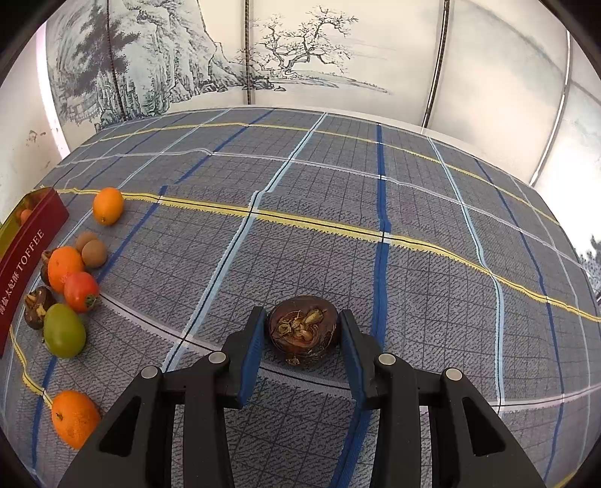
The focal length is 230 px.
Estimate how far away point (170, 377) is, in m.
0.065
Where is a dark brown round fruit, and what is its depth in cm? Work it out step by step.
Pixel: (301, 326)
Edge pixels: (274, 345), (336, 311)
Span in the image = sqrt((336 - 274)^2 + (345 - 311)^2) = 71 px
Real span: about 3.4 cm
Depth = focal length * real span / span in the image = 230 * 3.4 / 71 = 11.0 cm
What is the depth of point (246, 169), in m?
0.234
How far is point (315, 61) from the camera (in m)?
0.436
